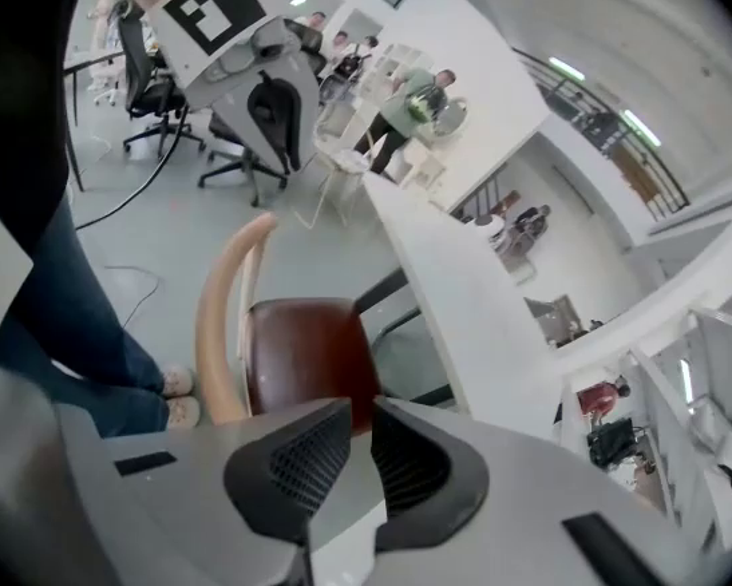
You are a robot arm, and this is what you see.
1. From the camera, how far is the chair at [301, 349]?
Its depth is about 47.8 cm.
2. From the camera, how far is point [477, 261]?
It's about 54.2 cm away.
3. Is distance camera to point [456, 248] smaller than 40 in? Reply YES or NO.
YES
